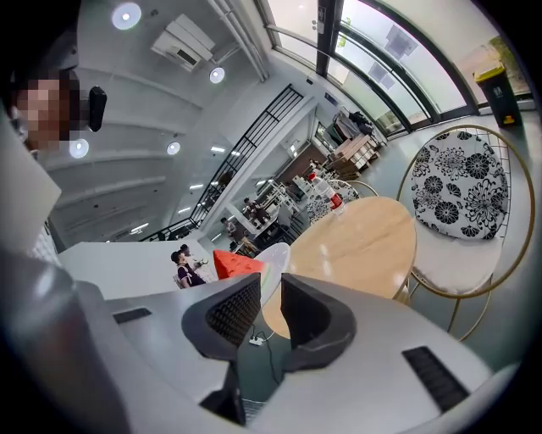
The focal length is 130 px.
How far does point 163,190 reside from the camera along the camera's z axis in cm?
444.1

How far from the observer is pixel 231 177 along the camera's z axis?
193.08 inches

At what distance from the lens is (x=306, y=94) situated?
3.161 meters

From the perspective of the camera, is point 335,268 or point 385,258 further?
point 335,268

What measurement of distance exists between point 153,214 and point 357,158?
778.8 cm

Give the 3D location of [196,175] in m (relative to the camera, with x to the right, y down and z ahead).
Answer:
(-3.233, -1.562, 5.024)

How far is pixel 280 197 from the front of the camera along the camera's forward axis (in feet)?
15.493

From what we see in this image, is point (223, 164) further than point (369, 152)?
Yes

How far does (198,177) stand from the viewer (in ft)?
16.798

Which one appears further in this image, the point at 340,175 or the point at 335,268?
the point at 340,175

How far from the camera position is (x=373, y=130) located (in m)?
2.097

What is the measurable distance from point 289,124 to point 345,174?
2398mm

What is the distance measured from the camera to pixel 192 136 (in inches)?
154.51

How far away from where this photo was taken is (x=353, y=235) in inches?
13.63

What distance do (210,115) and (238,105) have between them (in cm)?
108.3

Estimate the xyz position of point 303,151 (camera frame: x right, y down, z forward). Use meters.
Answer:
(1.553, -2.891, 5.699)

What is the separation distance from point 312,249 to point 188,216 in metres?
7.050

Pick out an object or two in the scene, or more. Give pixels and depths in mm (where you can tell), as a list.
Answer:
- watermelon [235, 264]: 142 mm
- plate [276, 261]
- table [364, 246]: 277 mm
